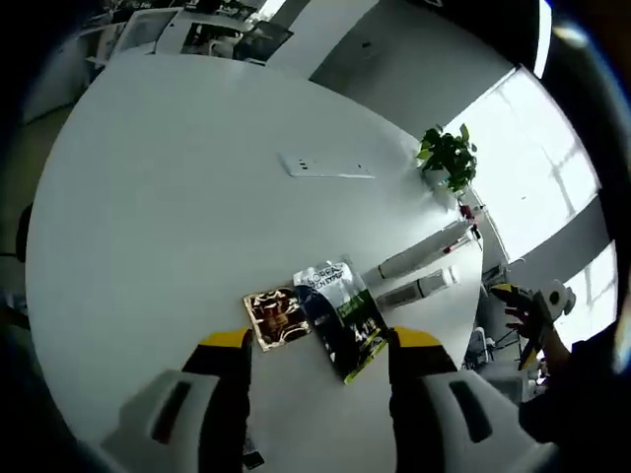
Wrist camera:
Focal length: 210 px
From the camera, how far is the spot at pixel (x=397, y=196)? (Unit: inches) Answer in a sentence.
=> From where the picture was taken, the spot at pixel (x=397, y=196) is about 22.7in away.
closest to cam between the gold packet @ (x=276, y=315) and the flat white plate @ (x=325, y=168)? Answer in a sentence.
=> In this photo, of the gold packet @ (x=276, y=315) and the flat white plate @ (x=325, y=168), the one closer to the camera is the gold packet.
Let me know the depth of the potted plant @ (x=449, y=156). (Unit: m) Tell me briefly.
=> The potted plant @ (x=449, y=156) appears at a camera distance of 0.798m.
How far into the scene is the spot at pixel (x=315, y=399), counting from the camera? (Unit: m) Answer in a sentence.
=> The distance between the lens and the spot at pixel (x=315, y=399) is 0.185m.
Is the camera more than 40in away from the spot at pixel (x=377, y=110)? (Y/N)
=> Y.
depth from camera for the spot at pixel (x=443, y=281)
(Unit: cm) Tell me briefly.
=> The spot at pixel (x=443, y=281) is at a depth of 23.7cm.
